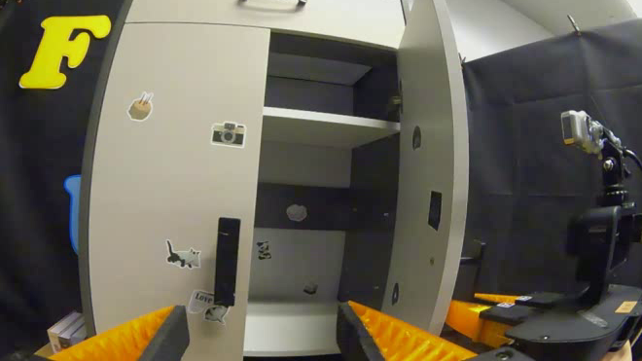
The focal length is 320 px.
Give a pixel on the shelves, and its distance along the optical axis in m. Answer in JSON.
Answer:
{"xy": [326, 127], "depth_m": 0.572}

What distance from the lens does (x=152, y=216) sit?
1.329 feet

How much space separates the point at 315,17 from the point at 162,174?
1.296 feet

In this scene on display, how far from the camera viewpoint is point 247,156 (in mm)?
448

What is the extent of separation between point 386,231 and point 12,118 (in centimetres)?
105.7

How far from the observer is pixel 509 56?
969 mm

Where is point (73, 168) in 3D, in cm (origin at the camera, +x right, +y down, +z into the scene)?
(-68.2, -2.8, 67.9)

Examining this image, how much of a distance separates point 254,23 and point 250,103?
16.4 cm

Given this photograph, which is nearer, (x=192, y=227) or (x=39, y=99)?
(x=192, y=227)

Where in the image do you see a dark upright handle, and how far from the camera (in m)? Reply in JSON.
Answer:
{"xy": [227, 262], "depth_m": 0.404}

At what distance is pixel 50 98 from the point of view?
62.7 centimetres

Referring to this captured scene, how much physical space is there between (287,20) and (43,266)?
98.6 cm

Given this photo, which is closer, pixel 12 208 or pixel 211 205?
pixel 211 205

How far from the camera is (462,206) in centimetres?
31.3

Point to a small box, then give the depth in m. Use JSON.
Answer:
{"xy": [66, 329], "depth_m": 0.417}

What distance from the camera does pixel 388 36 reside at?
52.0 centimetres

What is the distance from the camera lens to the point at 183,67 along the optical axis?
1.382ft

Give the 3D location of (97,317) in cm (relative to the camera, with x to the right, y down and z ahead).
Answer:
(-34.9, 26.6, 37.2)

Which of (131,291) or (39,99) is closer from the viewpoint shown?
(131,291)

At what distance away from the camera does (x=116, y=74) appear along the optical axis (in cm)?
38.6
